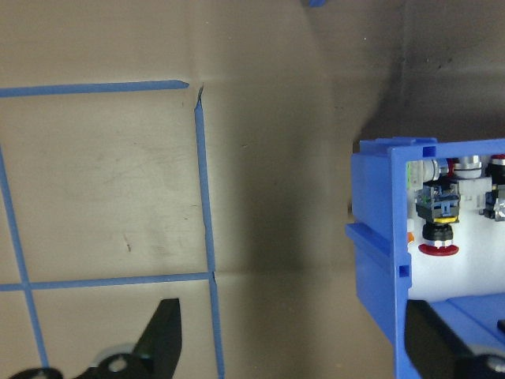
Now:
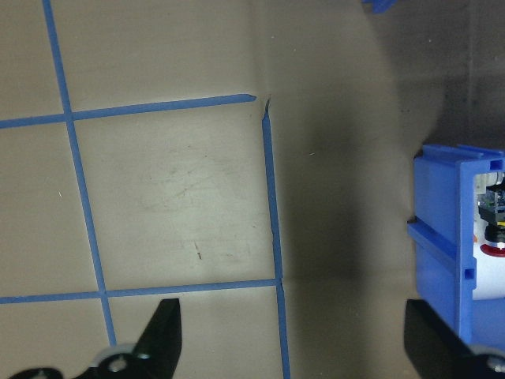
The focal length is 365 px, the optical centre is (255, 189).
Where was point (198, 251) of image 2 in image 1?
[127, 243]
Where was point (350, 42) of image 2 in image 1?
[286, 33]
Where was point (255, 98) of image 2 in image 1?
[187, 85]
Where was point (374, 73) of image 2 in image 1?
[309, 67]
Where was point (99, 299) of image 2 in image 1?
[22, 292]
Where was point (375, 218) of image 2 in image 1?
[308, 213]
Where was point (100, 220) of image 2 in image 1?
[21, 208]
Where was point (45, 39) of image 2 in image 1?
out of view
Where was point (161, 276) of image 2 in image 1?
[87, 268]
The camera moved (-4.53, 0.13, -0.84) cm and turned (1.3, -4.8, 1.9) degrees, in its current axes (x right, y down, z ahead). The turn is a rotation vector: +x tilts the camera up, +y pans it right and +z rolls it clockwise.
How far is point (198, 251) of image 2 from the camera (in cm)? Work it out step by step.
Match in image 1: (127, 243)
Lens distortion: small
Corrected for the turn = (127, 243) rotated by (-1.3, 4.8, -1.9) degrees = (162, 254)
Disparity in x = 162 - 198 = -36 px
Pixels from centre = 162 - 255 = -93 px
Depth = (focal length × move right - pixels from centre × move ahead) / disparity = (365 × (-4.53) - (-93) × (-0.84)) / (-36) = (-1653.45 - 78.12) / (-36) = -1731.57 / (-36) = 48.1 cm
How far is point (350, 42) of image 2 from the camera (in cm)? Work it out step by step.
Match in image 1: (286, 33)
Lens distortion: small
Corrected for the turn = (286, 33) rotated by (-1.3, 4.8, -1.9) degrees = (312, 40)
Disparity in x = 312 - 350 = -38 px
Pixels from centre = 312 - 255 = 57 px
Depth = (focal length × move right - pixels from centre × move ahead) / disparity = (365 × (-4.53) - 57 × (-0.84)) / (-38) = (-1653.45 - (-47.88)) / (-38) = -1605.57 / (-38) = 42.3 cm
